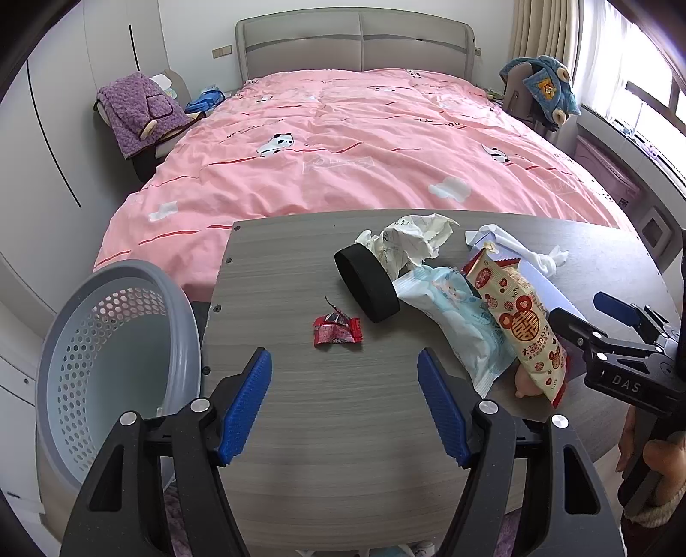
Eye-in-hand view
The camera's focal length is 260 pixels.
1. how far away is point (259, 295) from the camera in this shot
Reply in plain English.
22.5 cm from the camera.
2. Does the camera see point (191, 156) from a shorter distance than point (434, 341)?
nope
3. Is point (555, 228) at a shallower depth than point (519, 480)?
nope
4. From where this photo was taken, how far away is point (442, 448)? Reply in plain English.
15.1 cm or so.
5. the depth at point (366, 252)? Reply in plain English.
Somewhere near 19.4 cm.
